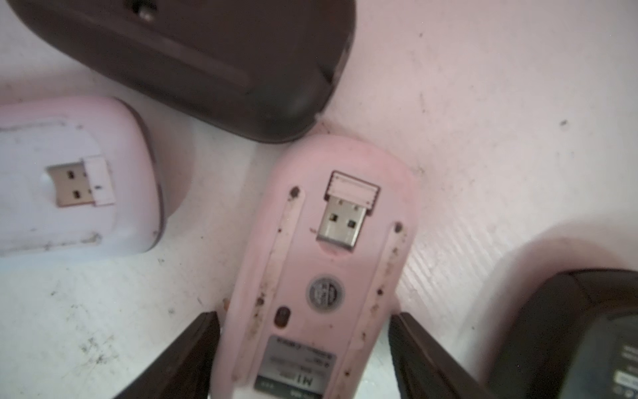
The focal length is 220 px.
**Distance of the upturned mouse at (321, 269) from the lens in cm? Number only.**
7.3

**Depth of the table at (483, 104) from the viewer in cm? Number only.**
8.4

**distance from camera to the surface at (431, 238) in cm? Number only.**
9.1

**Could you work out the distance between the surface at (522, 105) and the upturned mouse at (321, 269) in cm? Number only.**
9.4

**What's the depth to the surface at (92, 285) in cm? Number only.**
10.0

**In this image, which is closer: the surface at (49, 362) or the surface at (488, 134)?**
surface at (488, 134)

